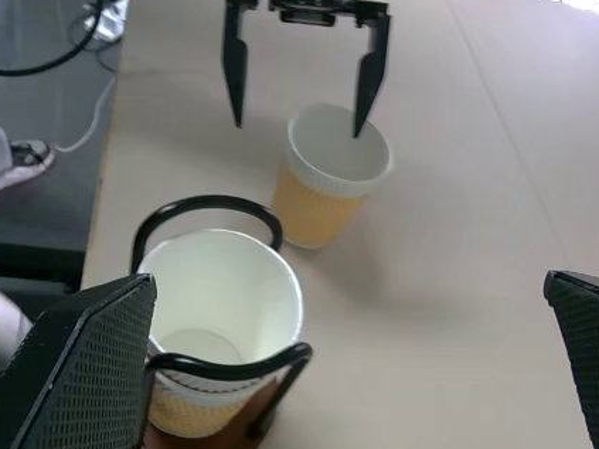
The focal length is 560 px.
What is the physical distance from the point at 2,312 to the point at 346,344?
32.0 cm

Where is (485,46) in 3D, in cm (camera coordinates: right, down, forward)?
(22.4, -21.6, 67.9)

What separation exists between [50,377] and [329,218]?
31.7 cm

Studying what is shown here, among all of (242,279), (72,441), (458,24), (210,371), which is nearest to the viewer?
(72,441)

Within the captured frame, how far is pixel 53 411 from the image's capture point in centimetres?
6.2

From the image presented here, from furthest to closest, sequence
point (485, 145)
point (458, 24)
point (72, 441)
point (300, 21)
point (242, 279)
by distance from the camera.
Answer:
point (458, 24) > point (485, 145) > point (300, 21) > point (242, 279) > point (72, 441)

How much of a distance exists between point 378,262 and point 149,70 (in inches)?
9.84

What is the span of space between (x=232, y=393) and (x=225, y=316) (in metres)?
0.06

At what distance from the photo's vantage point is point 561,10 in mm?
821

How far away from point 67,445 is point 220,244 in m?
0.20

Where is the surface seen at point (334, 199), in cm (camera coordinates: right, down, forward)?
(2.2, -1.6, 35.7)

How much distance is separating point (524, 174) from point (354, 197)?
0.26 m

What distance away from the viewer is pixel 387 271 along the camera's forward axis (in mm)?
420

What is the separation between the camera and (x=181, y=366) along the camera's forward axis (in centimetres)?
21.5

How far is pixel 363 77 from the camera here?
34.1cm

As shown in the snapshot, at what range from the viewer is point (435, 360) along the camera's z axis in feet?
1.26

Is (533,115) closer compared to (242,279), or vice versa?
(242,279)

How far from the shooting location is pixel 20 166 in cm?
123.1

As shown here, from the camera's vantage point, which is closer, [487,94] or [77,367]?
[77,367]

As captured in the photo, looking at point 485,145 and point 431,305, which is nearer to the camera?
point 431,305

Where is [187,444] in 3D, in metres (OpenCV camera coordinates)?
(-0.060, 0.119, 0.299)

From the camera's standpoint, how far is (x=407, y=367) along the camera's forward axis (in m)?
0.38

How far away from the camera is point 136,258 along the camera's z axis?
269 mm
